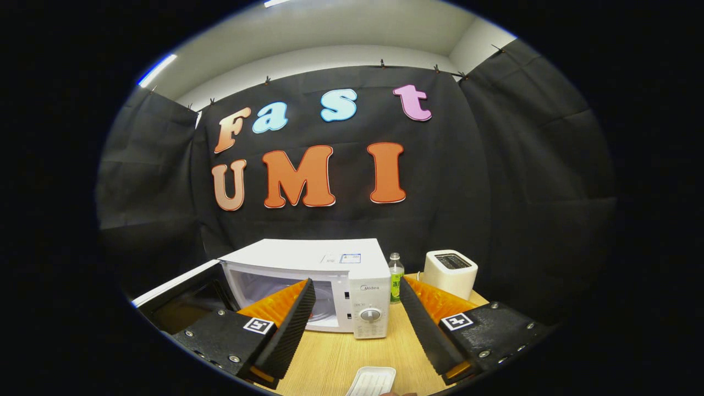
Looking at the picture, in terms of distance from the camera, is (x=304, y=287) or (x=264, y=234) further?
(x=264, y=234)

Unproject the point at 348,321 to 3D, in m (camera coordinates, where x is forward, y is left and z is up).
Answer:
(0.292, 0.011, -0.288)

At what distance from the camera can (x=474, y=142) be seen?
700 mm

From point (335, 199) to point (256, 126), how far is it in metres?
0.648

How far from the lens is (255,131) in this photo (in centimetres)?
77.1

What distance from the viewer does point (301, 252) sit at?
1.364ft

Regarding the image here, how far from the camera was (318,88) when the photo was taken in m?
0.756

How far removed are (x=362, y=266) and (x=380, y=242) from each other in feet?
1.407

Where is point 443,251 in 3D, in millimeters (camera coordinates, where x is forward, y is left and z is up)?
(525, -308, -193)

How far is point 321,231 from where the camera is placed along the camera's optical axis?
0.741m

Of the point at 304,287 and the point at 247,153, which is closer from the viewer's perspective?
the point at 304,287

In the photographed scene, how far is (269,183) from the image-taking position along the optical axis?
29.58 inches

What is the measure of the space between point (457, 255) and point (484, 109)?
86.6 cm

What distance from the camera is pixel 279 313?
0.269 ft

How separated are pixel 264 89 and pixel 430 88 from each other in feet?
3.259

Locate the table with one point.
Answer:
(330, 358)

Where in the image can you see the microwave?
(308, 275)

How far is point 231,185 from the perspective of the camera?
2.472 ft

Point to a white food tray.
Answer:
(371, 381)
